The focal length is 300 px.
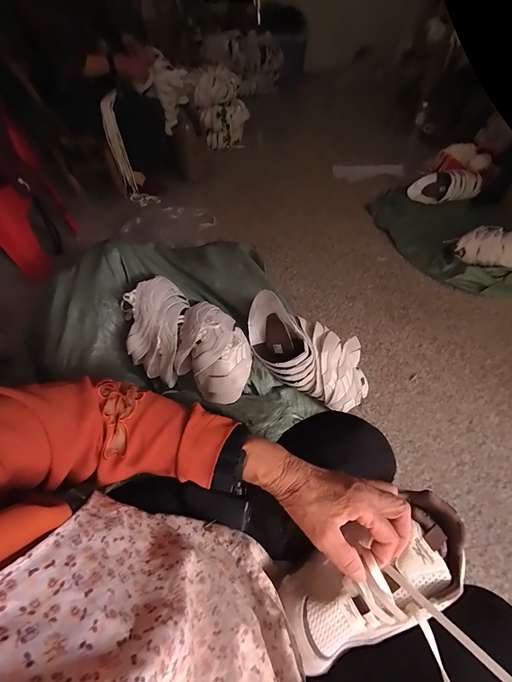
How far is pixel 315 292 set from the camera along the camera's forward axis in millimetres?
1191

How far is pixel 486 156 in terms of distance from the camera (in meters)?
1.626

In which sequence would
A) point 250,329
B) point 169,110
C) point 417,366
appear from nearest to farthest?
point 250,329 → point 417,366 → point 169,110

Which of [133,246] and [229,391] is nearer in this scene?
[229,391]

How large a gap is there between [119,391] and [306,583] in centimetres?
27.7

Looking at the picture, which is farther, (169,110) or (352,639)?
(169,110)

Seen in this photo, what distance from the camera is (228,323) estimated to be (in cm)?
77.3

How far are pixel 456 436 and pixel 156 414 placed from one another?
0.855 meters

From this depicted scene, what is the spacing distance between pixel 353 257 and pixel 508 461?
90.2 centimetres

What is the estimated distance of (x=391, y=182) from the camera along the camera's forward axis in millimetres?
1705

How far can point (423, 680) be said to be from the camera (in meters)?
0.268

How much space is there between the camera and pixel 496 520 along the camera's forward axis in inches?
27.98

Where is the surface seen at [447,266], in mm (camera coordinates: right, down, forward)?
(775, -302, 1232)

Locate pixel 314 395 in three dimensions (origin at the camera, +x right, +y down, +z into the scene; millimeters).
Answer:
(157, 147, 820)

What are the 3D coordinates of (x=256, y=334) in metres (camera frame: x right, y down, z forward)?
(0.002, -0.017, 0.832)

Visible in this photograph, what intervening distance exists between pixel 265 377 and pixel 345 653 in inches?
22.06

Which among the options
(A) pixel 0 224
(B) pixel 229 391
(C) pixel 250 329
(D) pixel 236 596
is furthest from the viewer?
(A) pixel 0 224

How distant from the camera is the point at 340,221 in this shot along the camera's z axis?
1512 mm

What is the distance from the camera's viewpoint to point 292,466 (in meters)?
0.300

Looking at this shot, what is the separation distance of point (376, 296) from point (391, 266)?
0.211m

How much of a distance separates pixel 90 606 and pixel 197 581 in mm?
102

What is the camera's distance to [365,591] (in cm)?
29.4

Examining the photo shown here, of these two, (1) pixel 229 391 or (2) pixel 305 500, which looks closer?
(2) pixel 305 500
